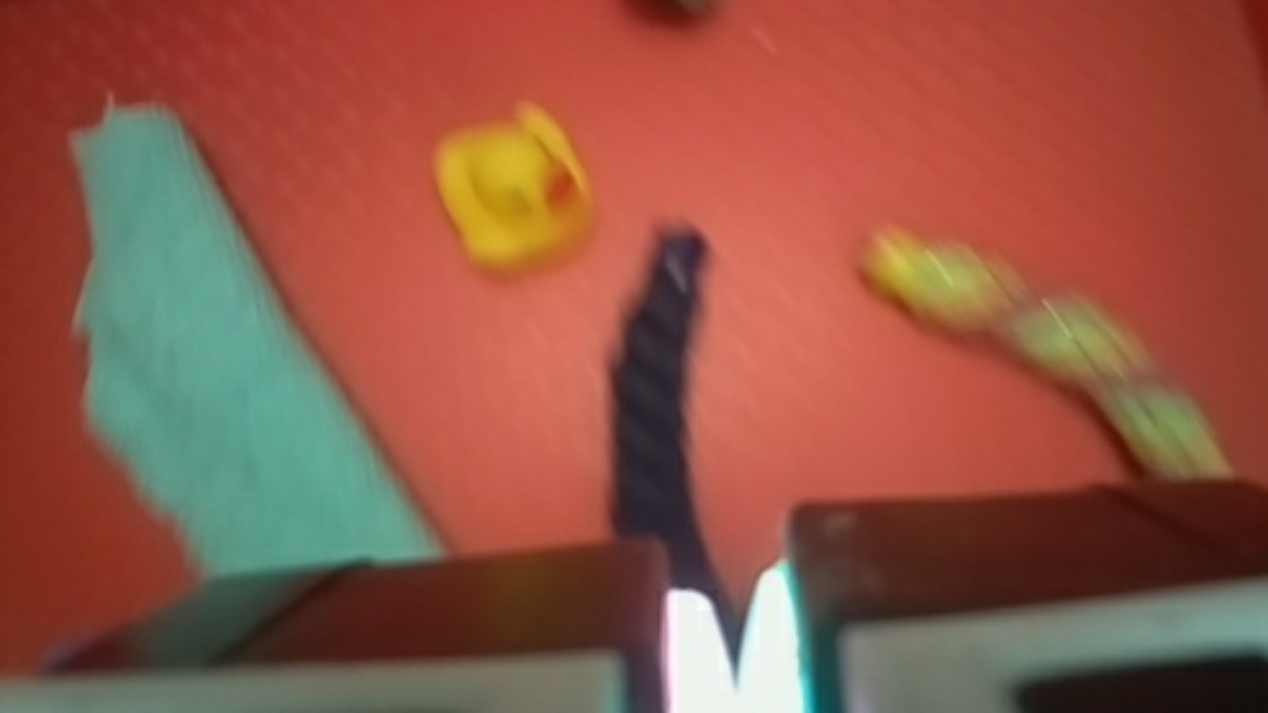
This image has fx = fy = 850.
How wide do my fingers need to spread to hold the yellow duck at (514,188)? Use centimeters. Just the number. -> 3.1
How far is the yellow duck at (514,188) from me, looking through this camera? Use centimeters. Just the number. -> 18.7
